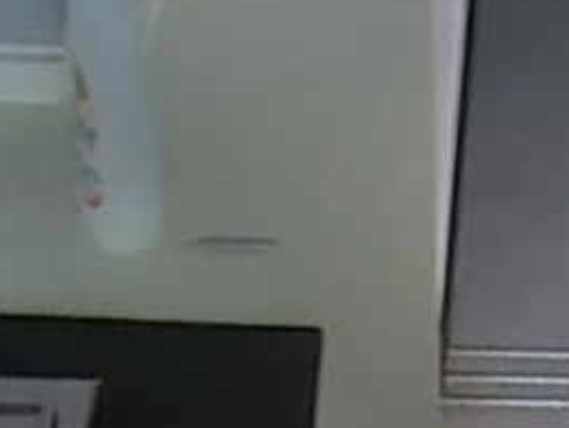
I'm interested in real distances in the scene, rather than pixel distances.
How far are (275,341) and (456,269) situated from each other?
3.106 ft

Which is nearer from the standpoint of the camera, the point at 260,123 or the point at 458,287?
the point at 260,123

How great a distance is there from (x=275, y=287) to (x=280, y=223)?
9.2 centimetres

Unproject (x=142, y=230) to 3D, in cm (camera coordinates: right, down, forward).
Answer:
(-9.6, 1.1, 95.2)

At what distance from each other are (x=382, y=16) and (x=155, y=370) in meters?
0.626

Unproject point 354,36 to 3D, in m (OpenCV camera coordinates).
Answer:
(0.073, -0.185, 1.421)

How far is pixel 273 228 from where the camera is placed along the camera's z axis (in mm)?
1695

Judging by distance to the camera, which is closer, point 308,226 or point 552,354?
point 308,226

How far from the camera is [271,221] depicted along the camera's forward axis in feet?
5.543

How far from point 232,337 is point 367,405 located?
3.129ft

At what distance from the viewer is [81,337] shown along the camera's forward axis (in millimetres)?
868

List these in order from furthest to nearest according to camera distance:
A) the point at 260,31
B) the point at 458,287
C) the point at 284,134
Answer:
the point at 458,287
the point at 284,134
the point at 260,31

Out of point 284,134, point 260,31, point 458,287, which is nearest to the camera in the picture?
point 260,31

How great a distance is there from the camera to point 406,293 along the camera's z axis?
5.728ft

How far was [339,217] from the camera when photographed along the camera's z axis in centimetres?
168.0

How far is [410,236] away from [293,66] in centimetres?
31.9

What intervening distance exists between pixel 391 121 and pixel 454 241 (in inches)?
10.53

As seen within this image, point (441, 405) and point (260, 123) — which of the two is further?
point (441, 405)

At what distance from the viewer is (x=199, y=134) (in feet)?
5.209

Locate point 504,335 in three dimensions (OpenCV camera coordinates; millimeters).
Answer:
(302, 166, 1866)

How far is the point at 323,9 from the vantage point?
138.2 cm

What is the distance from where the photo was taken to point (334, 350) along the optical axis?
1779 mm

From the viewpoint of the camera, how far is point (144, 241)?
37.64 inches
